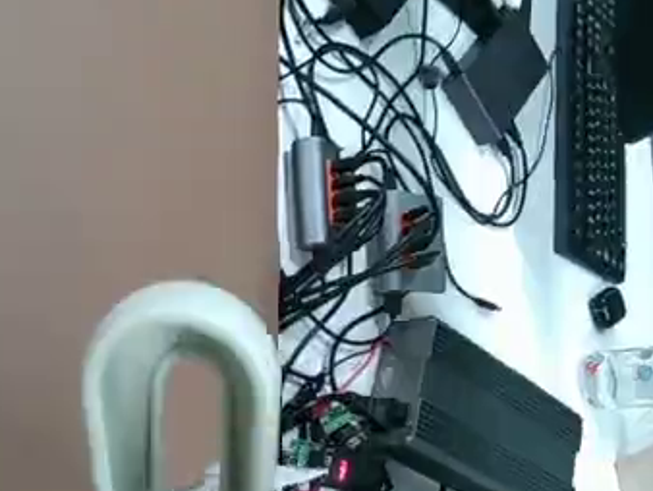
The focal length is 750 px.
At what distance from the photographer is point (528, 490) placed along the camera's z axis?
69.4 cm

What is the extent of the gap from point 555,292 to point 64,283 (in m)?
0.601

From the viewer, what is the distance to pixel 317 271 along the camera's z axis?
1.996 feet

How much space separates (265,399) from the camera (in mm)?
126

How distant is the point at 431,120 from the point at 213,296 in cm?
70.8

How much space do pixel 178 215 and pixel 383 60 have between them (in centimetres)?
31.3

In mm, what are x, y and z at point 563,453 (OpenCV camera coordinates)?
(229, 203, 743)

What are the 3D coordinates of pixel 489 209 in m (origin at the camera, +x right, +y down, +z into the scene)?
(0.174, -0.037, 0.845)

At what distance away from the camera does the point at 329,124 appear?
701 millimetres

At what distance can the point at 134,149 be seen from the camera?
54.6 centimetres

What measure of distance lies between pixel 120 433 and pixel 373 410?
0.523 metres

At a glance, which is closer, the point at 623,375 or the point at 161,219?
the point at 161,219

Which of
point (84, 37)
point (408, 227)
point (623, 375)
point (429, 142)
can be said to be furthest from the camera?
point (623, 375)

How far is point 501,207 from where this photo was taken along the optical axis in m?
0.860

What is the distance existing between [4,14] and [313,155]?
0.265m

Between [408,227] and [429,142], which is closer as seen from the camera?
[408,227]

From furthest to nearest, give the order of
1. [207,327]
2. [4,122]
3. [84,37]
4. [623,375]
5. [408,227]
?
[623,375]
[408,227]
[84,37]
[4,122]
[207,327]

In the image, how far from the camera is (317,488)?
592mm

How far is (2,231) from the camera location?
46.4cm

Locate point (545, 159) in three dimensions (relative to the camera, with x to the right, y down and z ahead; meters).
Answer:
(0.258, -0.100, 0.944)

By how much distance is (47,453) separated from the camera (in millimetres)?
450

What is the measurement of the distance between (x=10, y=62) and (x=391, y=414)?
1.315ft

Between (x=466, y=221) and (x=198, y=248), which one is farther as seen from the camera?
(x=466, y=221)
